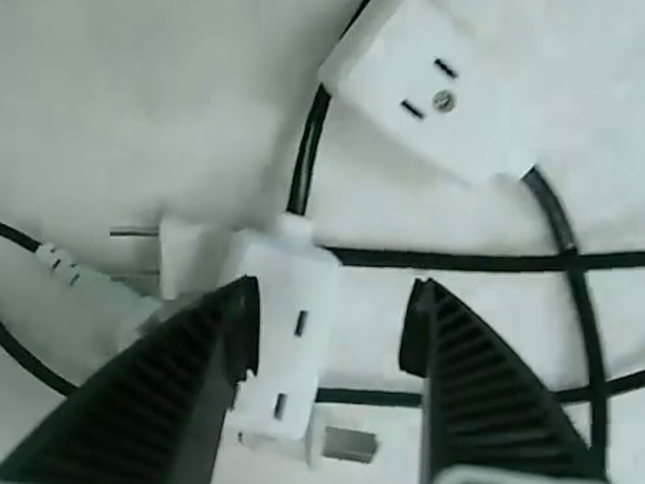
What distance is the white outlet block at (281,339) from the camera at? Depth: 16.0 centimetres.
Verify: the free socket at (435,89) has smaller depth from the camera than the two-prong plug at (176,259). yes
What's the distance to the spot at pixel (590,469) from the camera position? Depth: 8.4 centimetres.
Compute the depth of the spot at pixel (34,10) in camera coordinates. I'd say 16.3 centimetres.
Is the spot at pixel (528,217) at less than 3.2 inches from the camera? no
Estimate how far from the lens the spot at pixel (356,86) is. 14.5 centimetres or so.
